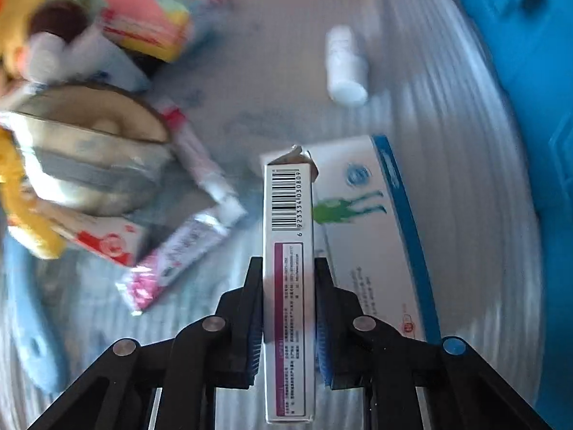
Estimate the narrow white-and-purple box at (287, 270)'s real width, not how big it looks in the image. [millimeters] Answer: The width across the narrow white-and-purple box at (287, 270) works out to 18 mm.
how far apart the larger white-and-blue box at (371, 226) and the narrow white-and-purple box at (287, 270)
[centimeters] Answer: The distance separating the larger white-and-blue box at (371, 226) and the narrow white-and-purple box at (287, 270) is roughly 5.3 cm.
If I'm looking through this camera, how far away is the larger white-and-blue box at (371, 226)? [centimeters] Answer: From where the picture was taken, the larger white-and-blue box at (371, 226) is about 13.6 cm away.
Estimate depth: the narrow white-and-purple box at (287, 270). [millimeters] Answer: Measured from the camera, the narrow white-and-purple box at (287, 270) is 103 mm away.
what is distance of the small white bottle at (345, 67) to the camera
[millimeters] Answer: Relative to the camera, the small white bottle at (345, 67) sits at a depth of 169 mm.
